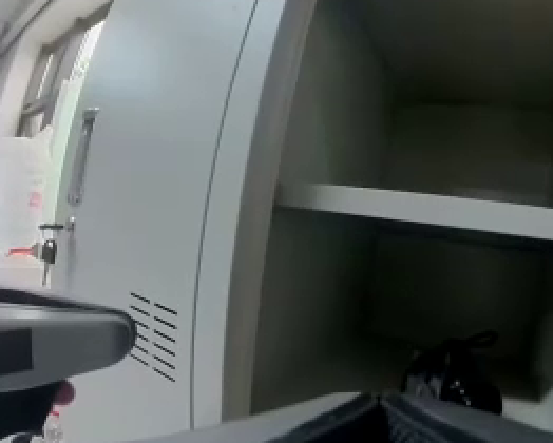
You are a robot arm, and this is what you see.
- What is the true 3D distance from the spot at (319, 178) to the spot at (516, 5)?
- around 27.5 cm
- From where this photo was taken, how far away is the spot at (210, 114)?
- around 24.4 cm
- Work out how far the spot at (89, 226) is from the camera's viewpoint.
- around 33.7 cm
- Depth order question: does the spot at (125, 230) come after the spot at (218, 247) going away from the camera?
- yes
